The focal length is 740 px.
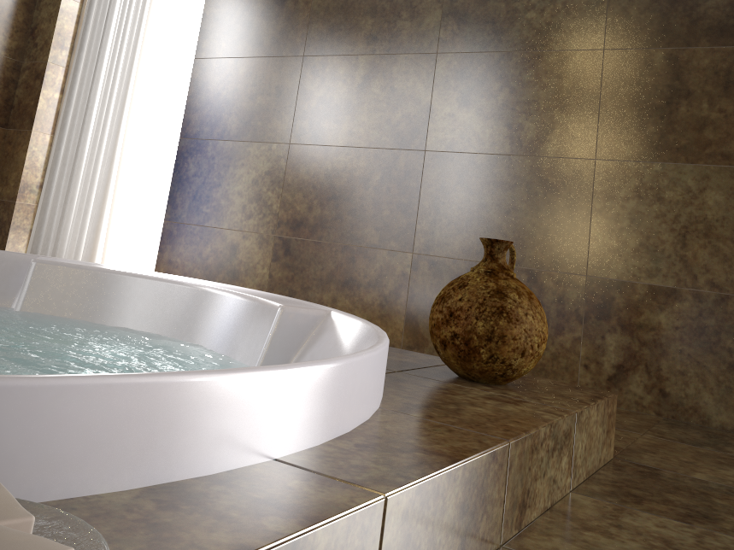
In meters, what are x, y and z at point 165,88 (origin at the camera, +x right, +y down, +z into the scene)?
(-1.11, -1.01, 3.96)

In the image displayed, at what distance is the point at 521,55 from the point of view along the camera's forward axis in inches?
94.1

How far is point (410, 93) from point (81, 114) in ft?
5.53

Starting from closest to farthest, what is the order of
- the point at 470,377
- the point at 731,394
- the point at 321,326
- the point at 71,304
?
1. the point at 470,377
2. the point at 321,326
3. the point at 71,304
4. the point at 731,394

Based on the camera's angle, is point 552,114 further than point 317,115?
No

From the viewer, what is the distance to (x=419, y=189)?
101 inches

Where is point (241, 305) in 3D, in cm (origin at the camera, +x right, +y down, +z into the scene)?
(-28, 6, 172)

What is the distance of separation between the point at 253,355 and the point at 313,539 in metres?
0.99

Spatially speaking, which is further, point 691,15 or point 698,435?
point 691,15

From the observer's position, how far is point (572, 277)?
7.53 feet

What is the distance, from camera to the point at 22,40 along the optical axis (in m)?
3.69

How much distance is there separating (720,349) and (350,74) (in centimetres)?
153

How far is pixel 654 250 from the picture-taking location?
218cm

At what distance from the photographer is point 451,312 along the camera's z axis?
1.42 m

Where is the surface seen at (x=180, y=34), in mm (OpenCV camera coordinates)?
(-1046, -1325, 3960)

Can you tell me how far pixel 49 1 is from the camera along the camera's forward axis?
3659 mm

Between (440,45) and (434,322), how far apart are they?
1411mm

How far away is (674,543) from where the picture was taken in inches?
43.6

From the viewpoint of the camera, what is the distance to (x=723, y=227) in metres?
2.09

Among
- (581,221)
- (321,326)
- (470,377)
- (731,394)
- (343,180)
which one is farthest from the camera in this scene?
(343,180)

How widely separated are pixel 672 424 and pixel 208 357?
1.25m

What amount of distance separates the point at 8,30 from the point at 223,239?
1.78 metres

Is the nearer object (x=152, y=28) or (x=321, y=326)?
(x=321, y=326)
